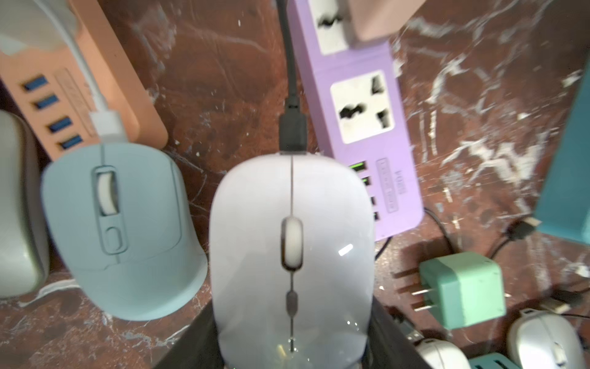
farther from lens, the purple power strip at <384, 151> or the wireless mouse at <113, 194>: the purple power strip
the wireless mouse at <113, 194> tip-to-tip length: 94 mm
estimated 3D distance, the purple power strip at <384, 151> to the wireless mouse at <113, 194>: 146 mm
